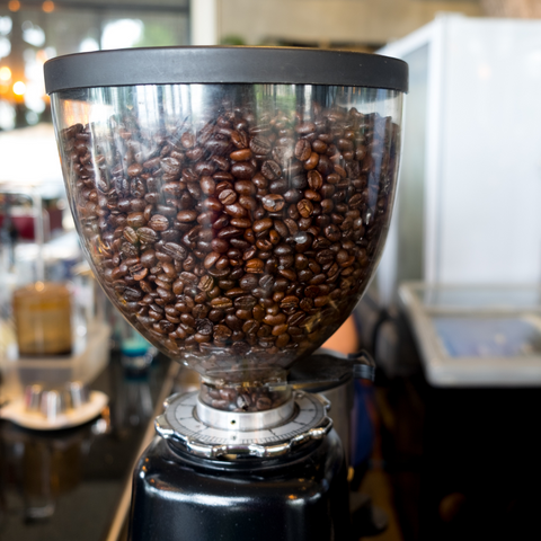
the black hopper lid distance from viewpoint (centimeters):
46.1
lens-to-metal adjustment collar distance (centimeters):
52.6
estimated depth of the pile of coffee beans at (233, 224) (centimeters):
48.4
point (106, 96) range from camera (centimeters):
48.7
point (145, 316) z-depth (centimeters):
52.7
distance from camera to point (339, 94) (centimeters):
48.8
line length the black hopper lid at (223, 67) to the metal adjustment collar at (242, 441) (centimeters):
21.6
